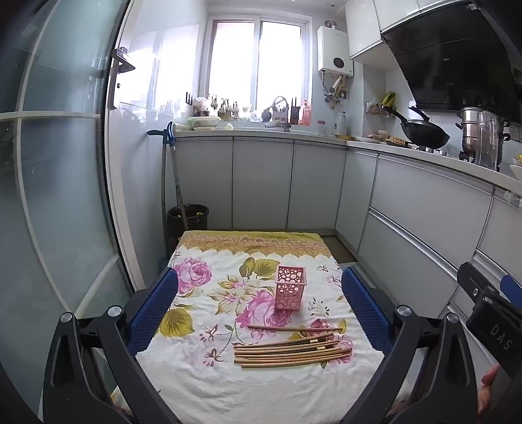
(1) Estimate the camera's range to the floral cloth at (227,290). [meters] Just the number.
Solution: 0.554
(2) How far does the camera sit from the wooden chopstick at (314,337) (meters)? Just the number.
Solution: 0.396
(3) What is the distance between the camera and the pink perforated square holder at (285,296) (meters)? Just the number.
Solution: 0.478
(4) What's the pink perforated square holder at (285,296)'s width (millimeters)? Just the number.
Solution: 68
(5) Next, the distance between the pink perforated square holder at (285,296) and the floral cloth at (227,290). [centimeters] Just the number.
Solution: 17.8
